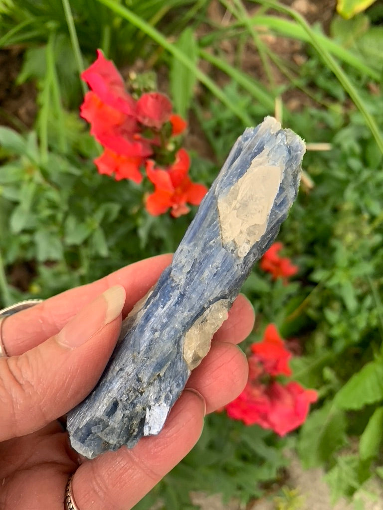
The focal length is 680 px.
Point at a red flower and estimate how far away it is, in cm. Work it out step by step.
Position in the image: (137, 137)
Opposite edges: (90, 66), (186, 212)
Apparent span = sqrt((186 - 90)^2 + (212 - 66)^2) = 175 px
Actual span: about 8.0 cm
Depth = focal length * actual span / apparent span = 680 * 8.0 / 175 = 31.1 cm
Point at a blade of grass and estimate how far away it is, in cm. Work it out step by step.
Position in the image: (320, 38)
Opposite edges: (253, 16), (380, 76)
Apparent span = sqrt((380 - 253)^2 + (76 - 16)^2) = 140 px
Actual span: about 7.8 cm
Depth = focal length * actual span / apparent span = 680 * 7.8 / 140 = 37.9 cm
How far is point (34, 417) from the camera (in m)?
0.265
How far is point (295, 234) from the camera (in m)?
0.422
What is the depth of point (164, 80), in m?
0.499
